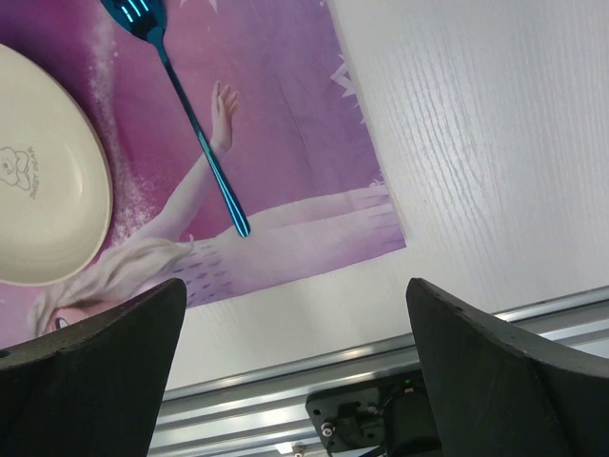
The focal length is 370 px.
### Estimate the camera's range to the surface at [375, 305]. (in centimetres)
32.0

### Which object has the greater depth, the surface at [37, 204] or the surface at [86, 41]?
surface at [37, 204]

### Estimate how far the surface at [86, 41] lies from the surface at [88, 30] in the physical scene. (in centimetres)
0.7

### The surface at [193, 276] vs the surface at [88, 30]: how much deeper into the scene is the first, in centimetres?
6.3

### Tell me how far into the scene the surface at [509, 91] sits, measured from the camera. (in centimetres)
25.0

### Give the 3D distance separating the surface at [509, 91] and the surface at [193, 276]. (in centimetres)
28.3

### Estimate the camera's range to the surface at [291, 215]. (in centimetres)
29.6

